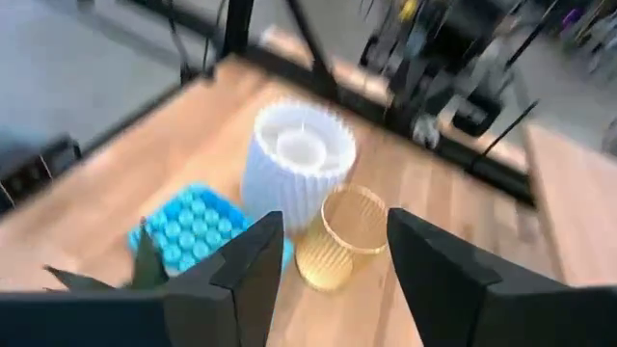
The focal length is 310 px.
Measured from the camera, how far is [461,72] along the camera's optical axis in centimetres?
37.9

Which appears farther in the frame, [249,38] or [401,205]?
[249,38]

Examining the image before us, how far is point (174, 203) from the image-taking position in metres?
0.348

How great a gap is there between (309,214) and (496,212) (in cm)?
38.4

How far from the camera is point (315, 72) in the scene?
23.81 inches

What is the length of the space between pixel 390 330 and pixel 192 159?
1.091ft

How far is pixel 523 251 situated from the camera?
51.5cm

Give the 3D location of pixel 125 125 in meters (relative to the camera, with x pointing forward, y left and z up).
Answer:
(0.441, 0.259, 0.069)

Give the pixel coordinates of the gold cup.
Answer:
(343,236)

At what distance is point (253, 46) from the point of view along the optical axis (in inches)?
26.04

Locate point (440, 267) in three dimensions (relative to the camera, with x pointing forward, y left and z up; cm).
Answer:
(7.4, -3.1, -2.2)

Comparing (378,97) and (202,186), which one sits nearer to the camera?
(202,186)

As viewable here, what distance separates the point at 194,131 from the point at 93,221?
18.6 centimetres

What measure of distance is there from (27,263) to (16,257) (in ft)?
0.038

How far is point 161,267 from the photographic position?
0.783 ft

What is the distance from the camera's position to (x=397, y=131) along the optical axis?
622 millimetres

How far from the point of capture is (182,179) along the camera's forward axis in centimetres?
40.5

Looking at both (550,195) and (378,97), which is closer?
(550,195)
